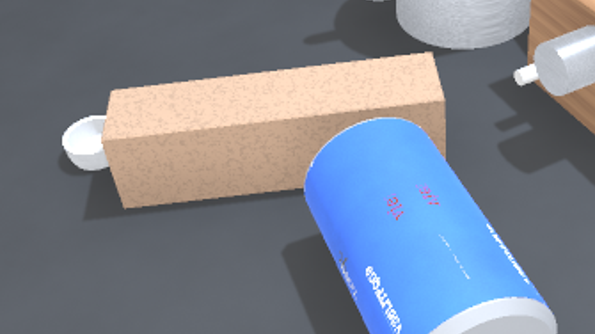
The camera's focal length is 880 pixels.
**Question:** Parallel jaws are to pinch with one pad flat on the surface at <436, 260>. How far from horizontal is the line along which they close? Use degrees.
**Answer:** 81

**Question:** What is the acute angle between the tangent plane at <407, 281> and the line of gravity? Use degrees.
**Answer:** 57

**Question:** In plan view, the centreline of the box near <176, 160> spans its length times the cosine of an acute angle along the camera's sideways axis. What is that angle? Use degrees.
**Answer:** 2

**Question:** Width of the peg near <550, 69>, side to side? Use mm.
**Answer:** 28

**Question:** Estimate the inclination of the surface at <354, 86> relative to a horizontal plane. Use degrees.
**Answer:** 0

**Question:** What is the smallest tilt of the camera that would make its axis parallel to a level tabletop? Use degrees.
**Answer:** 42

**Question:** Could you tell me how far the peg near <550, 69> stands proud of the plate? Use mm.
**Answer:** 28

